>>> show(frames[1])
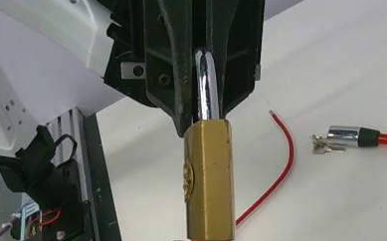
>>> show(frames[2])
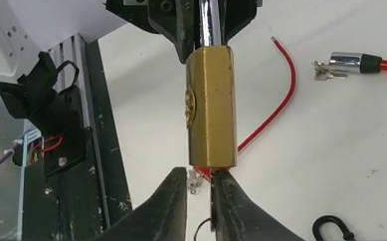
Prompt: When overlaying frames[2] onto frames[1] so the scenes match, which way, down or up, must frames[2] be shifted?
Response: down

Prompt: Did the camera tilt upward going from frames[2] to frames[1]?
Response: yes

